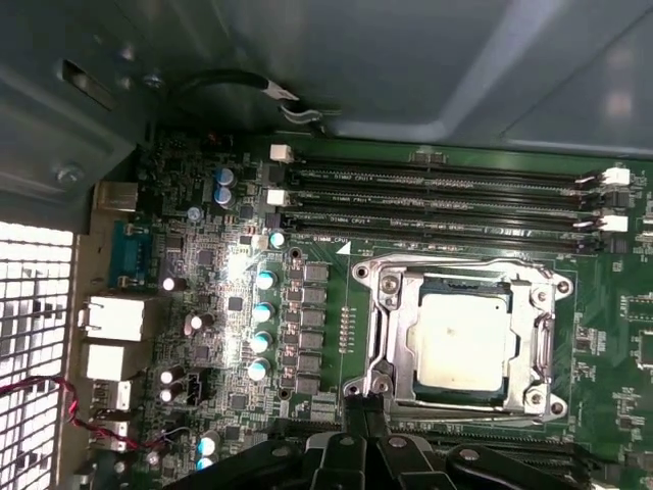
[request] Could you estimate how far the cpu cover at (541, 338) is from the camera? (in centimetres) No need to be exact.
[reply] 18 cm, roughly.
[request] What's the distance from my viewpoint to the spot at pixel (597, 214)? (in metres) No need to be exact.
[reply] Maybe 0.18 m.
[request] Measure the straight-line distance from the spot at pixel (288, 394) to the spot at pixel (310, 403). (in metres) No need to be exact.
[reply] Straight line: 0.01 m.
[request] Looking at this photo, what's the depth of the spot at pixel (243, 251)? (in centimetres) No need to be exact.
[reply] Close to 19 cm.
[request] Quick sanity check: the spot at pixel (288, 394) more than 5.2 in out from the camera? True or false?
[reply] true
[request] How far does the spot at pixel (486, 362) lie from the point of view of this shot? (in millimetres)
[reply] Somewhere near 180 mm.
